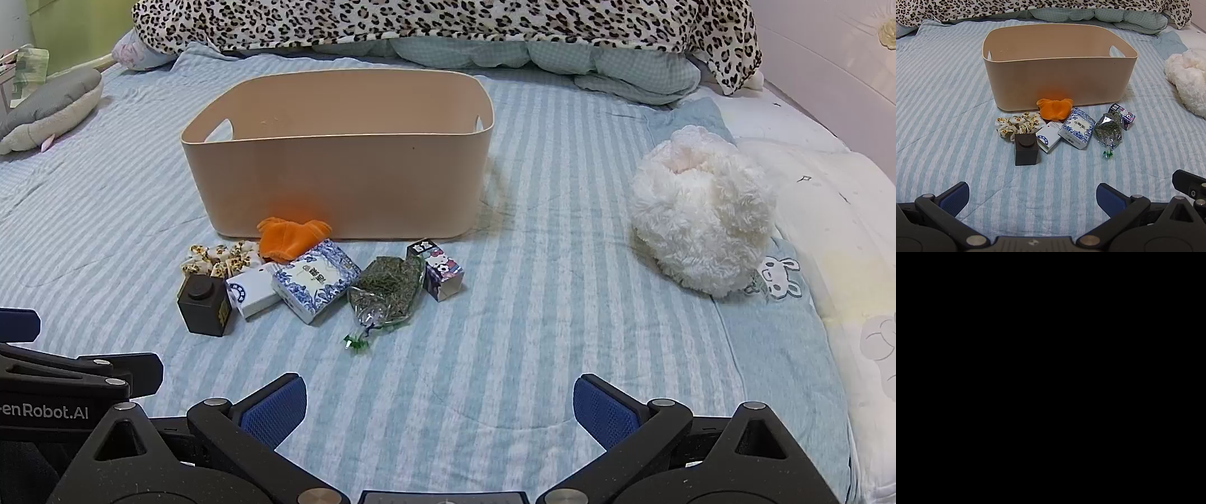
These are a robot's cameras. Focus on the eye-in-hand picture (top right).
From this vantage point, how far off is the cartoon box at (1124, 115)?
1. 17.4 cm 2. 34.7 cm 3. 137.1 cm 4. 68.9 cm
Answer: 2
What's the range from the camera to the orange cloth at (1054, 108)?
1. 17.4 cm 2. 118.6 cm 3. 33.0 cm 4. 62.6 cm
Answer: 3
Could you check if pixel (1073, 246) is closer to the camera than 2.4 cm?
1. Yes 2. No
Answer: 2
